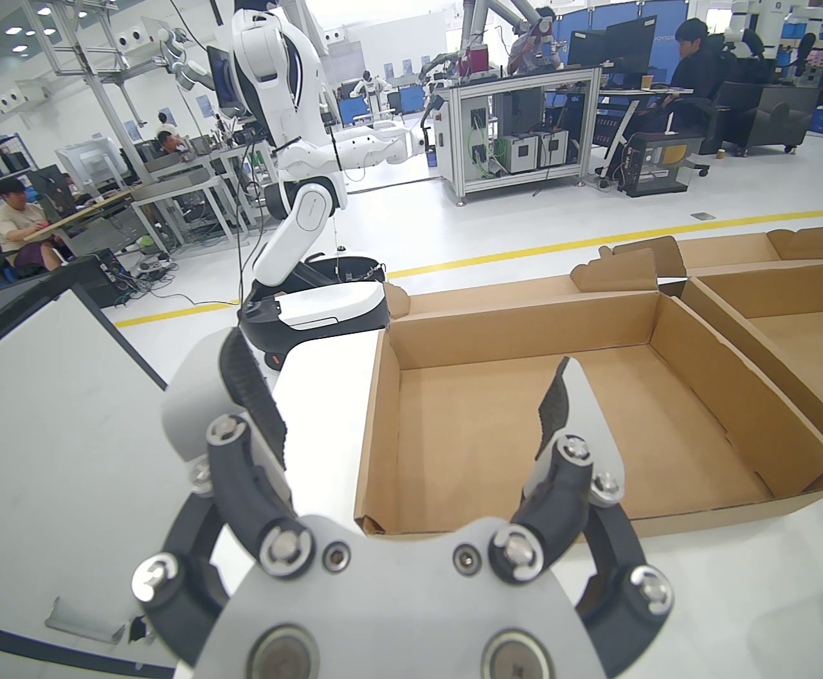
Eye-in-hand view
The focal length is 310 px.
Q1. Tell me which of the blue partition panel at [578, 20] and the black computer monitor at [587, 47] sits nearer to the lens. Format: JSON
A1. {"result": "black computer monitor"}

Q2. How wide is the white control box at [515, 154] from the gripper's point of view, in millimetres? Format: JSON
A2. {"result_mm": 368}

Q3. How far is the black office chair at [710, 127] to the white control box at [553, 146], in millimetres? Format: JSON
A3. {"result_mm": 1383}

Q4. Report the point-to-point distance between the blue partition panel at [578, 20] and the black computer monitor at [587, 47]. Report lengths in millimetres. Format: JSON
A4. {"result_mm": 960}

